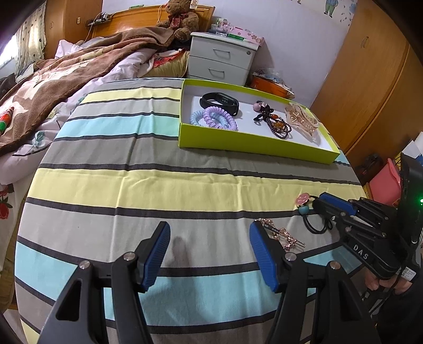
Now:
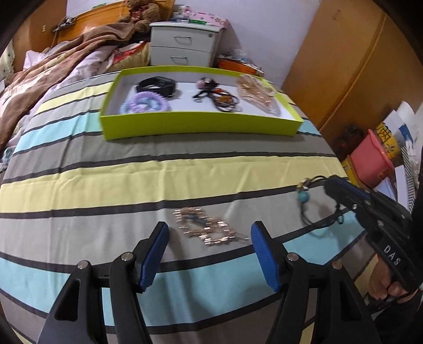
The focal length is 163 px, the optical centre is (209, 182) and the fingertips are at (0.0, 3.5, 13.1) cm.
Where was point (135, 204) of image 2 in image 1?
[217, 212]
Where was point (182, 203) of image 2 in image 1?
[256, 214]
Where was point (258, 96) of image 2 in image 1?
[304, 125]
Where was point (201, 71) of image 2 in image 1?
[255, 93]
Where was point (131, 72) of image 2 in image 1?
[192, 83]
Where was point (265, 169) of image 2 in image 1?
[312, 192]
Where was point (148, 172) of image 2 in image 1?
[227, 184]
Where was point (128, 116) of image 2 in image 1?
[205, 129]
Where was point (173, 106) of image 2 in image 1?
[238, 125]
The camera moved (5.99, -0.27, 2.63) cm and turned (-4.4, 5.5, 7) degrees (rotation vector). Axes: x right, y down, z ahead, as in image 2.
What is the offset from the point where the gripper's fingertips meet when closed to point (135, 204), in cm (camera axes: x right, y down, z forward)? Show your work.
In image 1: (217, 212)
Lens distortion: too large to triangulate
Depth ≈ 13.0 cm
Right of the camera ≈ -6.4 cm
Down from the camera ≈ 2.0 cm
From the fingertips = (right, down, depth) − fingertips = (-6.4, 2.0, 13.0) − (0.0, 3.5, 13.1) = (-6.4, -1.5, -0.1) cm
Between the fingers? no
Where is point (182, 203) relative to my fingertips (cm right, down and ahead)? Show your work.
In image 1: (256, 214)
Lens distortion: small
Corrected for the turn = (256, 214) rotated by (4.4, -5.5, -7) degrees = (242, 196)
Parallax in x = 242 − 182 = 60 px
Pixels from centre = 242 − 209 = 33 px
Depth = (focal length × move right − pixels from centre × move ahead) ÷ parallax = (163 × 5.99 − 33 × 2.63) ÷ 60 = (976.37 − 86.79) ÷ 60 = 889.58 ÷ 60 = 14.8 cm
Right of the camera = (x − centre x) × depth ÷ focal length = (182 − 209) × 14.8 ÷ 163 = -2.5 cm
Down from the camera = (y − centre y) × depth ÷ focal length = (203 − 182) × 14.8 ÷ 163 = 1.9 cm
From the fingertips = (right, down, depth) − fingertips = (-2.5, 1.9, 14.8) − (0.0, 3.5, 13.1) = (-2.5, -1.6, 1.7) cm
Between the fingers? no
